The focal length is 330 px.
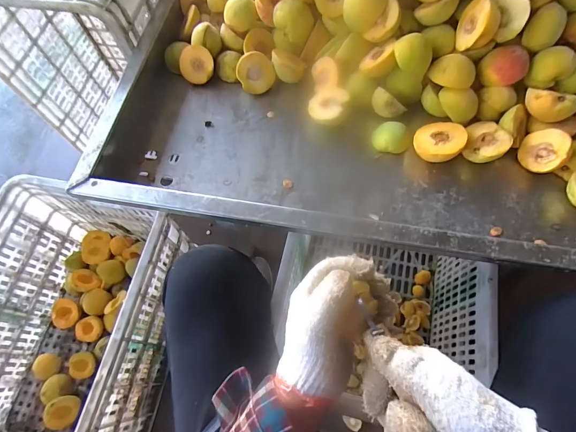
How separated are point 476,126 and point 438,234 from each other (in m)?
0.21

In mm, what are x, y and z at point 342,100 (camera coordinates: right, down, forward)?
(84, -177, 521)

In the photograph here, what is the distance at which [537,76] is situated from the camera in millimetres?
480

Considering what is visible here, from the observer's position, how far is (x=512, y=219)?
46.4 centimetres

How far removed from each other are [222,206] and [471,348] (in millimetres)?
482

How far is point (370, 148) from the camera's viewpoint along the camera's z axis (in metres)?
0.53

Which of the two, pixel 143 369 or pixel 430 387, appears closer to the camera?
pixel 430 387

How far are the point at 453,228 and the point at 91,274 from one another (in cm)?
84.4

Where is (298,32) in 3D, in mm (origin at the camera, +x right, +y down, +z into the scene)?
(16, -293, 549)

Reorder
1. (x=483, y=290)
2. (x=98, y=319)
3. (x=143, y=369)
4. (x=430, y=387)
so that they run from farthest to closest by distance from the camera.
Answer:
(x=98, y=319)
(x=143, y=369)
(x=483, y=290)
(x=430, y=387)

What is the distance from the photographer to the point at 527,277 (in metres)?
0.77

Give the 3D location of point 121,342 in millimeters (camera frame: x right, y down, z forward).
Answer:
(-288, 219, 564)

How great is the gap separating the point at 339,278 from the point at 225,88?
0.44 meters

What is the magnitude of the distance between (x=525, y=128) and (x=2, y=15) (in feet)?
3.16

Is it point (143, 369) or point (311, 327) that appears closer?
point (311, 327)

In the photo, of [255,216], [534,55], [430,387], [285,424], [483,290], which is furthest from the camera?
[483,290]

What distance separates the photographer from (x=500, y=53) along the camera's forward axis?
49.3cm

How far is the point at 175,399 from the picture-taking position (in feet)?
1.20

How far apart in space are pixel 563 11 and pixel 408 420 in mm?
560

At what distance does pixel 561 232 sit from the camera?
45.5 centimetres

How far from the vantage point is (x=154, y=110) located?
1.893ft

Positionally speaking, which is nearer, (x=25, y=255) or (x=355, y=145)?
(x=355, y=145)

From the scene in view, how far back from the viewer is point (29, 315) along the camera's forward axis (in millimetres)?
784
